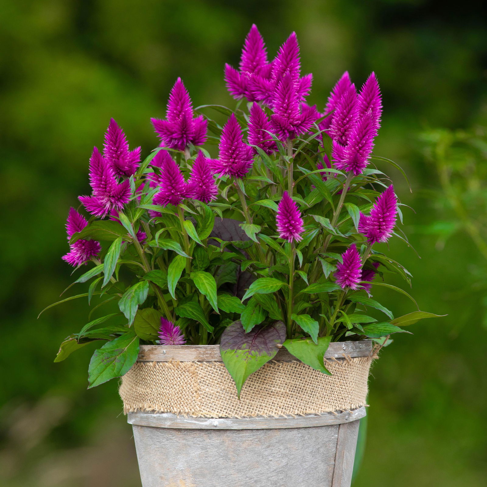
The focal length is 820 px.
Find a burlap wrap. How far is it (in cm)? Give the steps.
Pixel: (255, 391)
Edges: (119, 391), (366, 386)
Size in the image = √((366 − 119)² + (391 − 386)²) = 247 px
Real size ≈ 24.2 cm
Distance from the camera = focal length × real size ÷ size in the image = 820 × 24.2 ÷ 247 = 80.3 cm
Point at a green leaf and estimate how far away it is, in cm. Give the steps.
Pixel: (249, 349)
Edges: (226, 367), (282, 322)
Size in the image = √((282 − 226)² + (367 − 322)²) = 72 px
Real size ≈ 6.7 cm
Distance from the camera = focal length × real size ÷ size in the image = 820 × 6.7 ÷ 72 = 76.3 cm
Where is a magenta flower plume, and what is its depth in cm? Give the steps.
Pixel: (248, 65)
Edges: (236, 98), (260, 33)
Size in the image = √((260 − 236)² + (98 − 33)²) = 69 px
Real size ≈ 7.2 cm
Distance from the camera = focal length × real size ÷ size in the image = 820 × 7.2 ÷ 69 = 85.6 cm
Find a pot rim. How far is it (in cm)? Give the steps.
Pixel: (215, 351)
Edges: (139, 355), (373, 349)
Size in the image = √((373 − 139)² + (355 − 349)²) = 234 px
Real size ≈ 22.9 cm
Distance from the camera = focal length × real size ÷ size in the image = 820 × 22.9 ÷ 234 = 80.2 cm
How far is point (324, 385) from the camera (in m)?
0.81
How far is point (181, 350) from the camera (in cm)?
80.2
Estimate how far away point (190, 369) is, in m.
0.80
